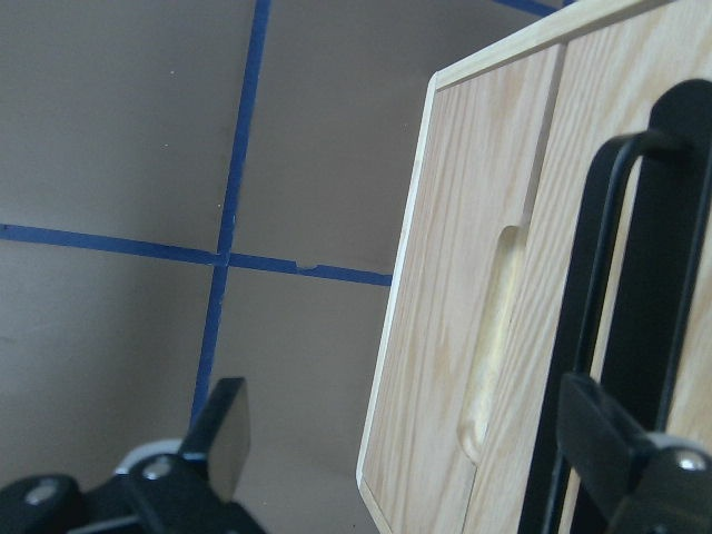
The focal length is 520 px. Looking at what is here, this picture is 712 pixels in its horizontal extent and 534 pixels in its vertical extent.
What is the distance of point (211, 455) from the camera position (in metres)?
0.111

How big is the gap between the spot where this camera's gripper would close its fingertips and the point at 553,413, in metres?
0.056

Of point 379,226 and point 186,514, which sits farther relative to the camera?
point 379,226

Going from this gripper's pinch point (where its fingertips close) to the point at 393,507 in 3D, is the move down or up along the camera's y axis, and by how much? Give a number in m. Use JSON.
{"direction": "down", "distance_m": 0.122}

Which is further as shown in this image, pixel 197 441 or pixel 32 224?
pixel 32 224

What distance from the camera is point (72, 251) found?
33.9 centimetres

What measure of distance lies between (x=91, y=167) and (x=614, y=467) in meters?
0.337

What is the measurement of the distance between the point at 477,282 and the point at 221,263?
0.182 m

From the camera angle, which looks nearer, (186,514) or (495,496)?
(186,514)

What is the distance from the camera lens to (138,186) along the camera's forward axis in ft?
1.126

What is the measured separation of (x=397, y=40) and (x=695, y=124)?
0.839ft

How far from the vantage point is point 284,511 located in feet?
1.340

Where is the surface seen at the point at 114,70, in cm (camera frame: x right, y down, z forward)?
(-15.9, -12.4, 32.9)

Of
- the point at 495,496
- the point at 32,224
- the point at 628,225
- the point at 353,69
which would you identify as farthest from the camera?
the point at 353,69

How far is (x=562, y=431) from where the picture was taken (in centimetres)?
14.2

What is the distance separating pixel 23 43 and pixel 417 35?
256 millimetres

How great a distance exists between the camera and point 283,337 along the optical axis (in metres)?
0.386

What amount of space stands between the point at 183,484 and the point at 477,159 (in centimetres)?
24.8

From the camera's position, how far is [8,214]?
12.82 inches

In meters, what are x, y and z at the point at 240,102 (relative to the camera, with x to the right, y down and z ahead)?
(-0.084, -0.110, 0.352)

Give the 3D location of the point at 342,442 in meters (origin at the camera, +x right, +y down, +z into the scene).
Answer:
(-0.018, 0.140, 0.413)

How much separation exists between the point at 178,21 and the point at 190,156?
0.085 meters

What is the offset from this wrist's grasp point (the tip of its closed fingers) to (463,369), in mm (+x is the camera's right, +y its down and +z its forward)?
(42, 18, 124)

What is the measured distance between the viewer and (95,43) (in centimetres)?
32.4

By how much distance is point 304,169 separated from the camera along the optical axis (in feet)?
1.216

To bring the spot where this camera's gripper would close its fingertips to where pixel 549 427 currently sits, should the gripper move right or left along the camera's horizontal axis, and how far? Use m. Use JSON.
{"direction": "right", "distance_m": 0.051}

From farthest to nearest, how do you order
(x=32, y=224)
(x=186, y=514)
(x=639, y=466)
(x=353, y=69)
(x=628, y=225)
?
(x=353, y=69) → (x=32, y=224) → (x=628, y=225) → (x=639, y=466) → (x=186, y=514)
